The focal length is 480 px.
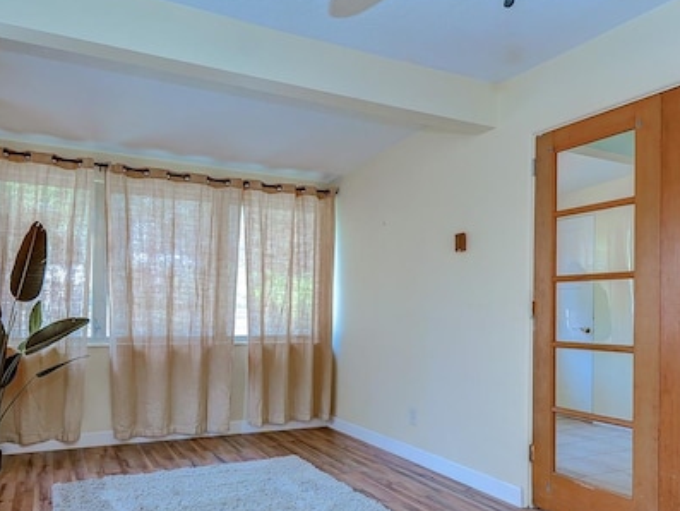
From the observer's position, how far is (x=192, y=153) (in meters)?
4.08

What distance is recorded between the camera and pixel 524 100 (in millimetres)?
3244

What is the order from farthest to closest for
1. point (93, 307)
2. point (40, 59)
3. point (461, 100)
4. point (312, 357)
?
1. point (312, 357)
2. point (93, 307)
3. point (461, 100)
4. point (40, 59)

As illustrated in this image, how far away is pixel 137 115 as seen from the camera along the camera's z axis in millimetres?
3346

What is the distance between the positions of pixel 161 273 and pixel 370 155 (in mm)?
2125

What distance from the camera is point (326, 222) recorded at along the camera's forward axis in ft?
16.0

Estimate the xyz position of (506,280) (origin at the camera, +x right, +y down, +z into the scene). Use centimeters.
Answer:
(101, 17, 320)

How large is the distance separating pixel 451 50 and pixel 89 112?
2370 millimetres

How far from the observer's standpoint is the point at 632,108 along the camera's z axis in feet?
9.00

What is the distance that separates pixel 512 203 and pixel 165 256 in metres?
2.70

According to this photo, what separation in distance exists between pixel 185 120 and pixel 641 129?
2740 mm

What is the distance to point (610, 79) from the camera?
9.29 ft

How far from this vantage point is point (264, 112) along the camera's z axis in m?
3.49

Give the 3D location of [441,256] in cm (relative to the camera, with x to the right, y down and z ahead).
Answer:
(71, 2, 369)

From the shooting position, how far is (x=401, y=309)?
4.02 meters

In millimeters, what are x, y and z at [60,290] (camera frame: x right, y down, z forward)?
(-2239, 277, 3555)

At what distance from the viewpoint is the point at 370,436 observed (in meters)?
4.20

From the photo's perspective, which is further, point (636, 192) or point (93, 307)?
point (93, 307)

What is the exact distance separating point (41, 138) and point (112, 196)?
67 centimetres

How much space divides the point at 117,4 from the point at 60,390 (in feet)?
9.39

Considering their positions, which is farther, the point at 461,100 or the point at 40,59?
the point at 461,100

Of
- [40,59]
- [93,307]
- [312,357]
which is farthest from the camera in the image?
[312,357]

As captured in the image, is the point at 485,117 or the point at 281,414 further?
the point at 281,414
